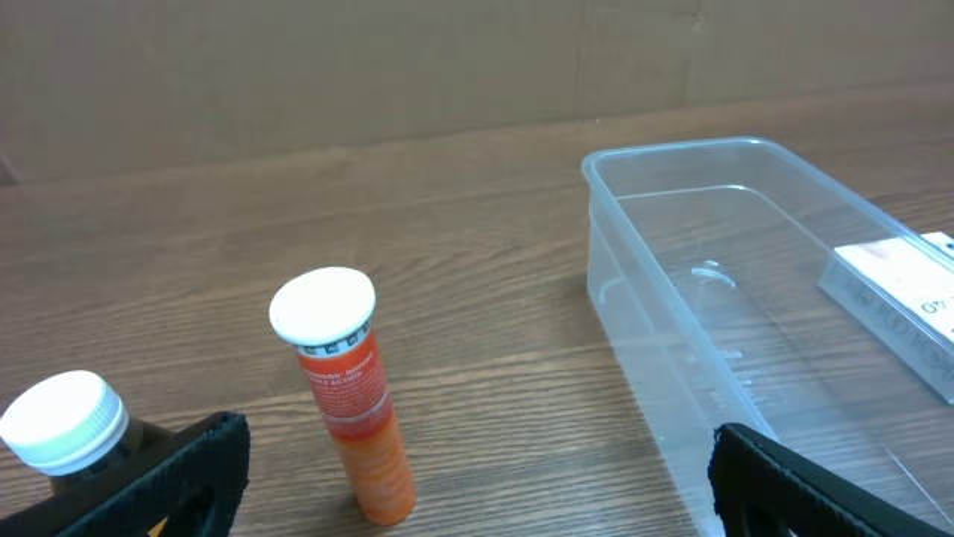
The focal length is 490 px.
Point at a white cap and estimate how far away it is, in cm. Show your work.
Pixel: (324, 306)
Edge pixels: (271, 323), (373, 289)
Span in the image = sqrt((373 - 271)^2 + (323 - 289)^2) = 108 px
True span: about 3.3 cm
Depth = focal length * true span / span in the image = 490 * 3.3 / 108 = 15.0 cm
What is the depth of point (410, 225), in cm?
43.8
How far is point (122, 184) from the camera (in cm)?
53.4
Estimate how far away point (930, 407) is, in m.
0.244
